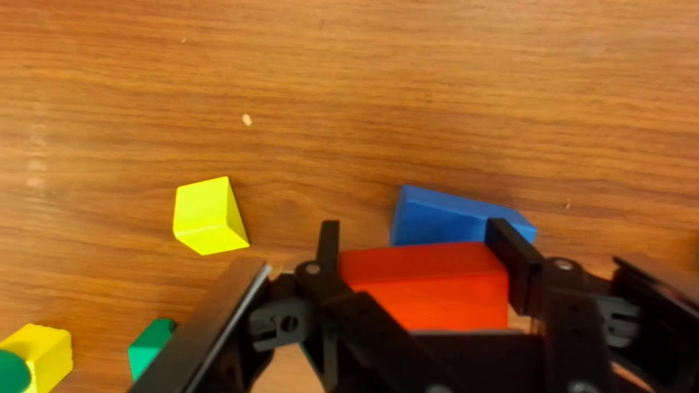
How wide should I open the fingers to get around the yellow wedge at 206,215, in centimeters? 3.3 centimeters.
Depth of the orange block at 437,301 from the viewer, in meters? 0.147 meters.
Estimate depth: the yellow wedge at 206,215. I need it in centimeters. 20.3 centimeters.
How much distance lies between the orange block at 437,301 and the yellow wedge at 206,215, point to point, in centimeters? 12.2 centimeters.
